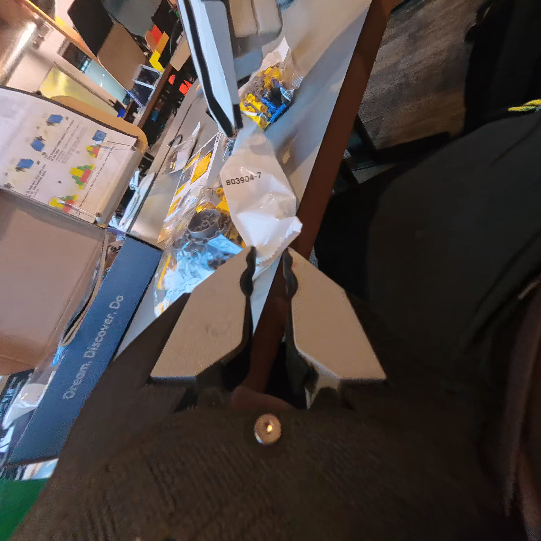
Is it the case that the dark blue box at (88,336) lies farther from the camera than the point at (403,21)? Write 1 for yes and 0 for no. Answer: 0
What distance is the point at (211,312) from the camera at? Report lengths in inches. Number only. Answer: 3.3
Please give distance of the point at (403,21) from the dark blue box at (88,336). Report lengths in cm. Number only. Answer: 187.6
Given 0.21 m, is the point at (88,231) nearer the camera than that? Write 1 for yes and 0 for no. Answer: 0
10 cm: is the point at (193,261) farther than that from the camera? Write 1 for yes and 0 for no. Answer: 1
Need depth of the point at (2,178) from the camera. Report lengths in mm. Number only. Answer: 499
